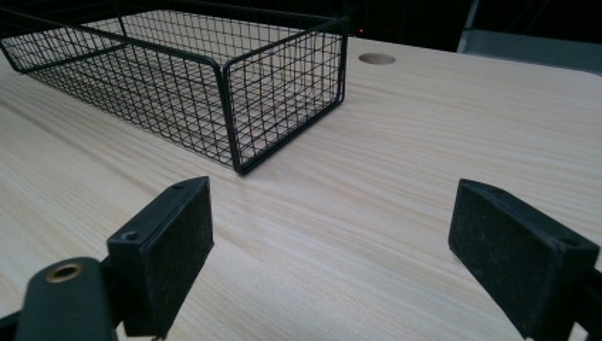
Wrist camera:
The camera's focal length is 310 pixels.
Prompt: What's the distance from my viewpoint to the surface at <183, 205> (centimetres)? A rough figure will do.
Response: I'd say 7 centimetres.

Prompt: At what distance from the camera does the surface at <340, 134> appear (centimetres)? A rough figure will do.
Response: Somewhere near 26 centimetres.

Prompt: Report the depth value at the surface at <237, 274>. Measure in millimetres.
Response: 152 millimetres, roughly.

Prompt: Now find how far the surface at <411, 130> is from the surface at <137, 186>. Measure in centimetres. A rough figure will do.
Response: I get 22 centimetres.

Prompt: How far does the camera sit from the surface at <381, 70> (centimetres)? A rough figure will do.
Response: Roughly 38 centimetres.

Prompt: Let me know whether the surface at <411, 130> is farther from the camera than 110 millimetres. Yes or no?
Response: Yes.

